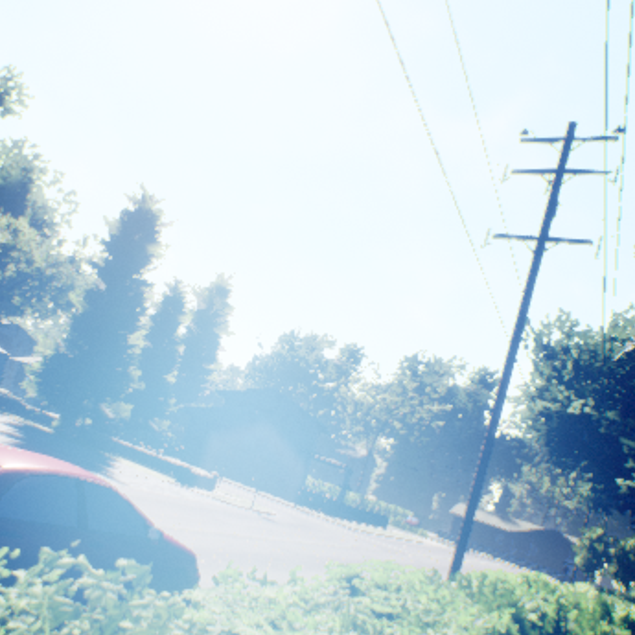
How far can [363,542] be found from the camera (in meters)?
31.4

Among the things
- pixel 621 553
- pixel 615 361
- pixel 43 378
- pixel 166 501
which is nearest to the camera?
pixel 166 501

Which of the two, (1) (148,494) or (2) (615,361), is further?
(2) (615,361)

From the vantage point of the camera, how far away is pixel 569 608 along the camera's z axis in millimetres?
15004

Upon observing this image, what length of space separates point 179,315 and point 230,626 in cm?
5494

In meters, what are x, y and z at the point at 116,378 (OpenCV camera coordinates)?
(-12.16, 3.72, 33.94)

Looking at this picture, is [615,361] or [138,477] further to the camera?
[615,361]

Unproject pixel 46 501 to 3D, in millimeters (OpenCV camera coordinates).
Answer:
(-2623, 1784, 5309)

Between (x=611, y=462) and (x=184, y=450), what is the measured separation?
32071mm

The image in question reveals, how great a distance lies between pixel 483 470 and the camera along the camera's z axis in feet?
41.5

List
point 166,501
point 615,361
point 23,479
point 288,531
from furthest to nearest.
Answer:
point 615,361
point 288,531
point 166,501
point 23,479

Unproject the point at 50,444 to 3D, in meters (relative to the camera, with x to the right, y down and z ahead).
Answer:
(-12.07, 5.75, 24.92)

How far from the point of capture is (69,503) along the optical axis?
5.56m

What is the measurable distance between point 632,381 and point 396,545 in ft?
56.8

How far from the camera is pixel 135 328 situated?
3489 cm

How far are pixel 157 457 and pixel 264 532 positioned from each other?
13.0 metres

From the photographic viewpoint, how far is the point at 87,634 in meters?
1.49

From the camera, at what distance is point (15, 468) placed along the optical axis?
5.10m

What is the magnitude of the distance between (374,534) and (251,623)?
139ft

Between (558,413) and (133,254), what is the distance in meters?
26.2

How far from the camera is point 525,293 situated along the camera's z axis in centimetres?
1370

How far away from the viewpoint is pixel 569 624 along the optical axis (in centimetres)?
1522

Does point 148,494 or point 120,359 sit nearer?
point 148,494
